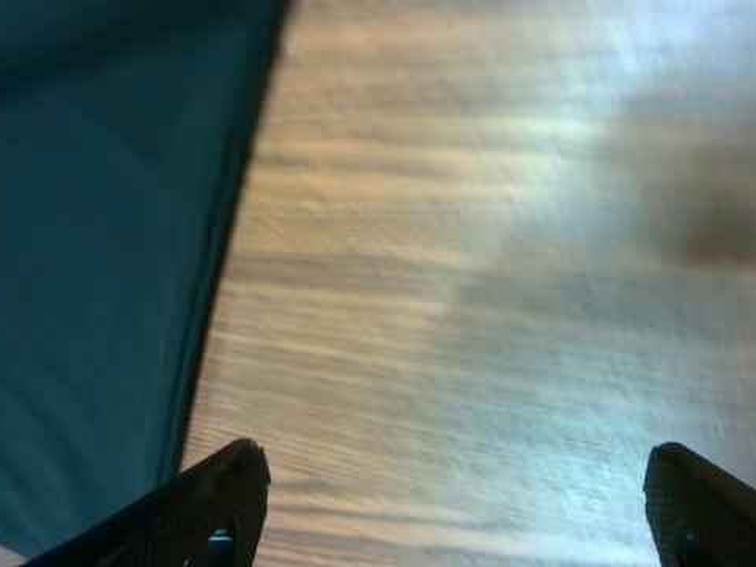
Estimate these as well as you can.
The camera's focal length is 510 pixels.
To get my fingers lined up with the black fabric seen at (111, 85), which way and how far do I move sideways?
left: 128mm

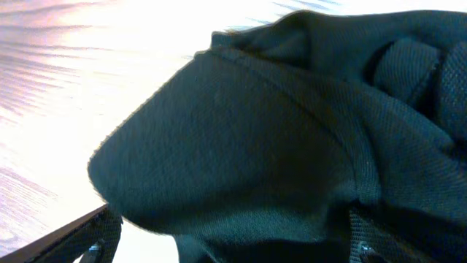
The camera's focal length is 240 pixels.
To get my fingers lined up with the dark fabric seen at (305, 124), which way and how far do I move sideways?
right: 29mm

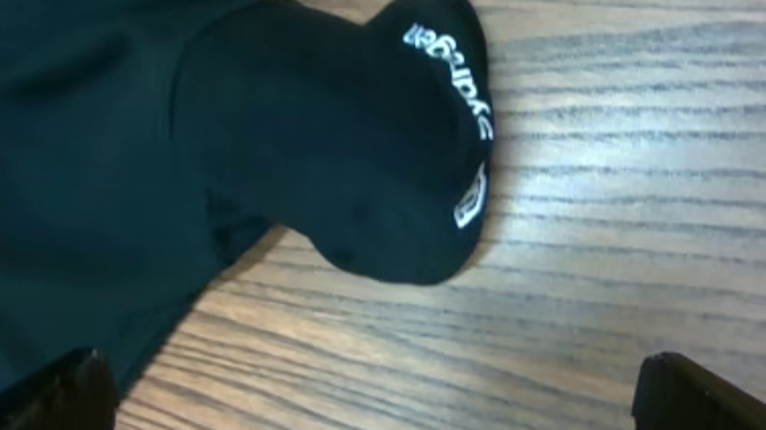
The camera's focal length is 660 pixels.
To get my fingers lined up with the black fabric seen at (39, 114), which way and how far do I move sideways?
left: 140mm

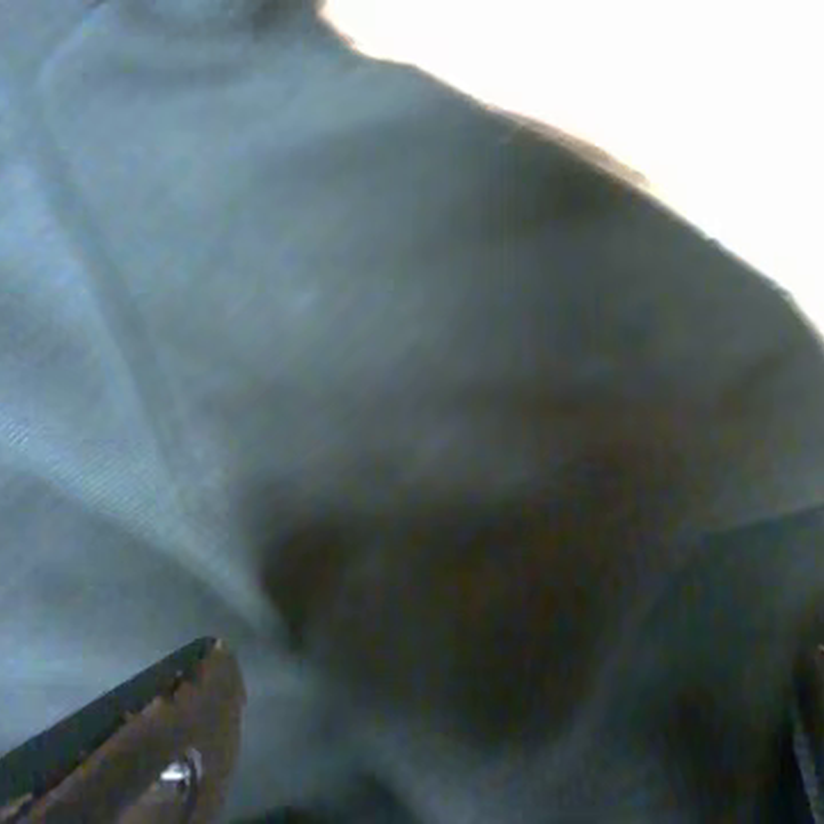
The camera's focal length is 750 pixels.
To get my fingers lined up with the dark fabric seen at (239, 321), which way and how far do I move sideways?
left: 52mm

